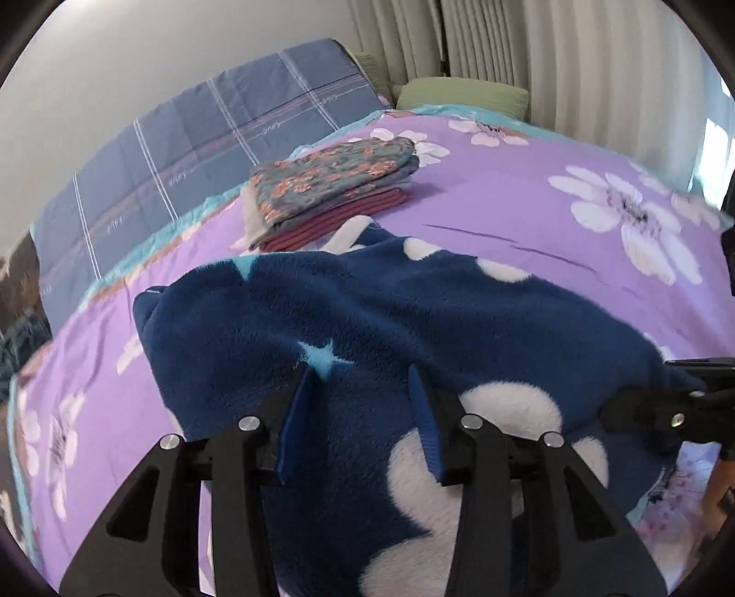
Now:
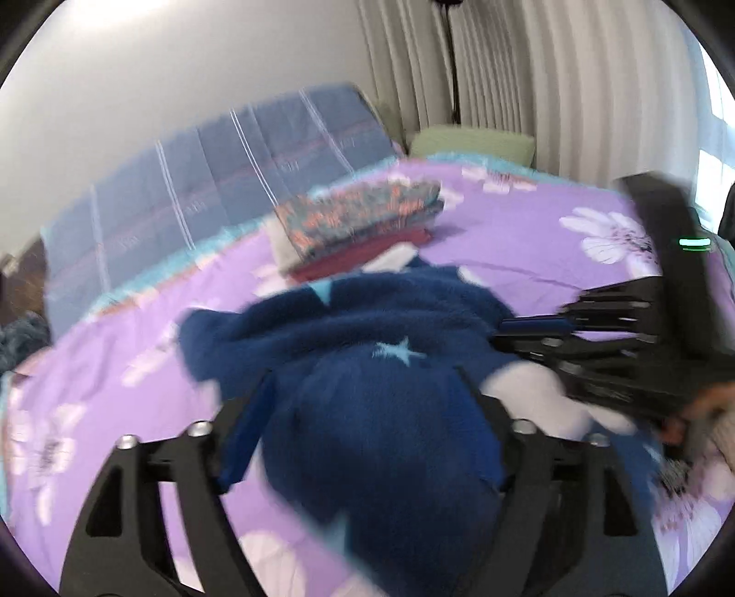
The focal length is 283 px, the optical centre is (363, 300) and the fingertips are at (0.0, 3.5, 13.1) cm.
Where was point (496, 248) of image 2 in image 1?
[476, 210]
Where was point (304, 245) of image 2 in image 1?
[269, 217]
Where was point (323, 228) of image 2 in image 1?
[289, 197]
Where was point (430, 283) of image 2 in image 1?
[365, 265]
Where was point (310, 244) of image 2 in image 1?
[275, 215]
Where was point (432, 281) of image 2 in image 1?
[367, 263]
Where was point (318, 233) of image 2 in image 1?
[284, 202]
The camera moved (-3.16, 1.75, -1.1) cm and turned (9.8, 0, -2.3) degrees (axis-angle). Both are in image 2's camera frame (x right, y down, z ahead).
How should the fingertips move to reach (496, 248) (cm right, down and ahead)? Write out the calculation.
In image 1: (476, 210)
Lens distortion: too large to triangulate
Depth by eye: about 30.7 cm
Right of the camera: about 15.8 cm
Down from the camera: about -6.3 cm
From the fingertips = (right, down, depth) - fingertips = (15.8, -6.3, 30.7) - (0.0, 3.5, 13.1) = (15.8, -9.8, 17.6) cm
Between the fingers? no
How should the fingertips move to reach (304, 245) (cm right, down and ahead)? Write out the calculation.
In image 1: (269, 217)
Lens distortion: too large to triangulate
Depth by eye: about 29.8 cm
Right of the camera: about -6.4 cm
Down from the camera: about -6.0 cm
From the fingertips = (right, down, depth) - fingertips = (-6.4, -6.0, 29.8) - (0.0, 3.5, 13.1) = (-6.4, -9.5, 16.7) cm
Between the fingers? no
